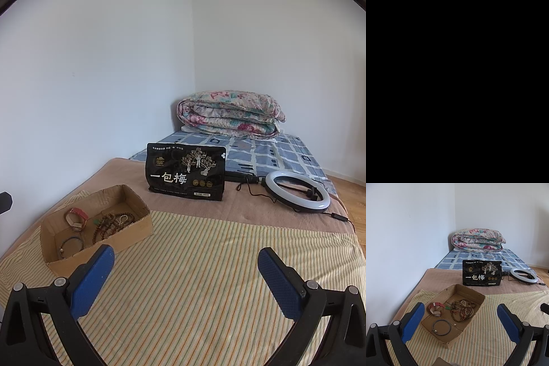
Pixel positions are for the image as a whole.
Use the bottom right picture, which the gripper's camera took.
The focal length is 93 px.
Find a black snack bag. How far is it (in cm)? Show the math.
Location: (482, 273)
Opposite edges: (482, 260), (482, 286)
Size in pixels = 286 - 260 = 26 px
True size ≈ 15.0 cm
Distance from the camera = focal length · true size / size in pixels = 93 · 15.0 / 26 = 53.7 cm
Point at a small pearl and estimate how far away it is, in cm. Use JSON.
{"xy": [454, 324], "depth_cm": 31.6}
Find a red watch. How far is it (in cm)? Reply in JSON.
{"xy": [436, 309], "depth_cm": 37.7}
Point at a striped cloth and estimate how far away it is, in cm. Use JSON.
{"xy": [490, 333], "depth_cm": 28.1}
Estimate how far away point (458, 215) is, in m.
1.389
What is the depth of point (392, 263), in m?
0.337
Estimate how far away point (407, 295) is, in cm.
47.0
